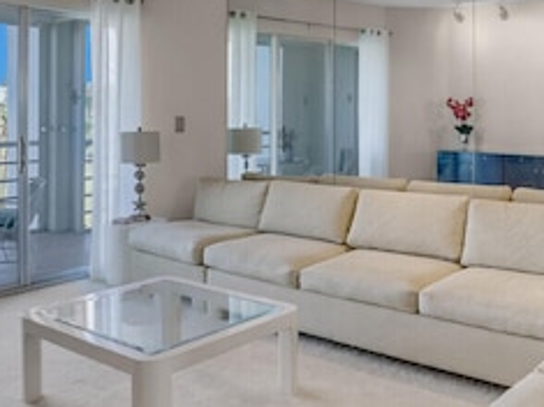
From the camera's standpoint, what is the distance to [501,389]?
360 cm

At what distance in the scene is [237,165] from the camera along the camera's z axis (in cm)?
592

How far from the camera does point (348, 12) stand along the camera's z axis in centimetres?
526

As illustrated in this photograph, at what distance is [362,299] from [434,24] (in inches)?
79.2

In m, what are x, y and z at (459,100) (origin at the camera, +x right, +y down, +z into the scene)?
(1.24, -0.69, 4.63)

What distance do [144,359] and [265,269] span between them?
158 centimetres

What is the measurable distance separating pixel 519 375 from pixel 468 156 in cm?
168

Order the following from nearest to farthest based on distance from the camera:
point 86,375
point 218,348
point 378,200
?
point 218,348 < point 86,375 < point 378,200

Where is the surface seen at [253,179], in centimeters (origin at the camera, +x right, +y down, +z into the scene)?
(-14, -21, 555)

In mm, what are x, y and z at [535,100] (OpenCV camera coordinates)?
(1662, -660, 4406)

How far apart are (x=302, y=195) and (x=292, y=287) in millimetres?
907

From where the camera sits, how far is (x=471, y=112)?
15.1ft

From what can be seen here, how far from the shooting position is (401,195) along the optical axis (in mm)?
4563

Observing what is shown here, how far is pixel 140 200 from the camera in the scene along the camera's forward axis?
18.2 ft

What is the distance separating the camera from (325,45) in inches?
214

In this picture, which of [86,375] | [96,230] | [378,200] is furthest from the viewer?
[96,230]

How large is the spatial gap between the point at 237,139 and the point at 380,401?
2.72 m

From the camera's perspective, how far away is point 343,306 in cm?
404

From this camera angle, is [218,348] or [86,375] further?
[86,375]

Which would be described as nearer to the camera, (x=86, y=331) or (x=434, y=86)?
(x=86, y=331)

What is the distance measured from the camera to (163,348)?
303cm

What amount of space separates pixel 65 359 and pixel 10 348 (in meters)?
0.42

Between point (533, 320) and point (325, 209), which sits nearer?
point (533, 320)
